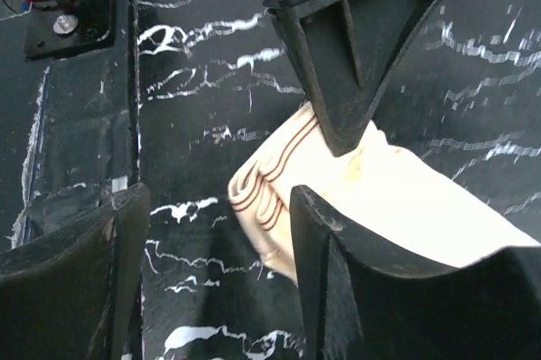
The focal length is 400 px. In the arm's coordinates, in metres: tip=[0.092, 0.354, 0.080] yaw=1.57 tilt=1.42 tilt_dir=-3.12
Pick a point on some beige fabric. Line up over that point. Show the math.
Beige fabric: pixel (424, 212)
Going straight down, the gripper lands at: (242, 244)
Error right in the image ≈ 0.086 m
Error up in the image ≈ 0.003 m
Image right, in the arm's axes = (cos(yaw), sin(yaw)) = (cos(1.57), sin(1.57)) = (0.001, 1.000)
Image up, in the arm's axes = (-sin(yaw), cos(yaw)) = (-1.000, 0.001)
Move = error right × image right + error up × image up = 0.086 × (0.001, 1.000) + 0.003 × (-1.000, 0.001) = (-0.003, 0.086) m
New position = tip + move = (0.092, 0.354) + (-0.003, 0.086) = (0.089, 0.440) m
Length of the move = √((-0.003)² + 0.086²) = 0.086 m
Lined up before the move (within 0.02 m)? 0.086 ≥ 0.02, so no
